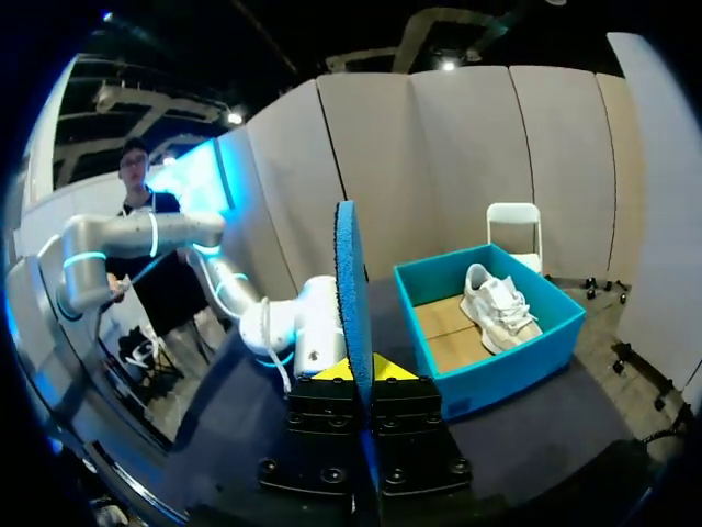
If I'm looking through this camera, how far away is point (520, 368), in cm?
about 28.2 cm
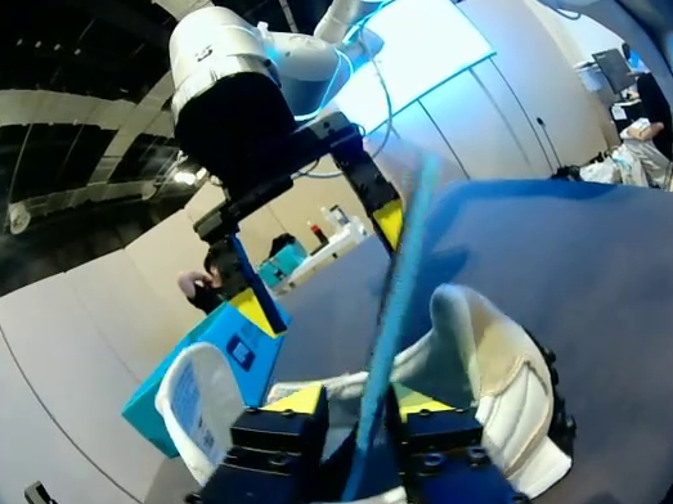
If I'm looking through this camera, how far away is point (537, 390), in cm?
about 7.1 cm
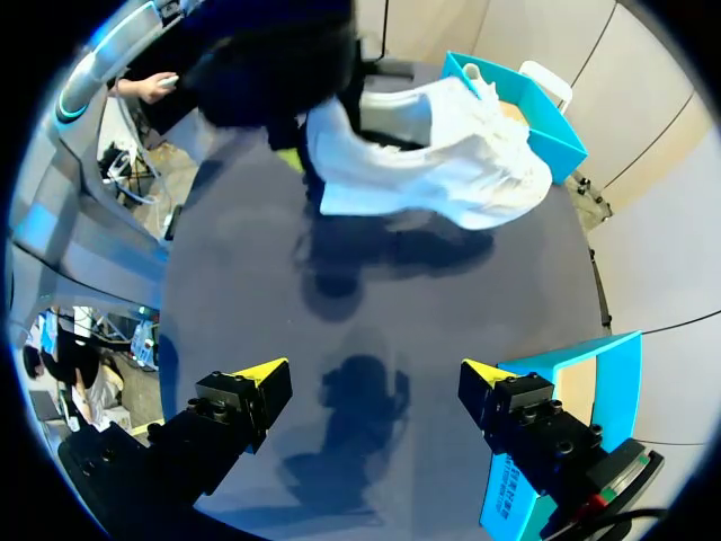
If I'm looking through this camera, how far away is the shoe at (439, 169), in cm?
about 16.5 cm
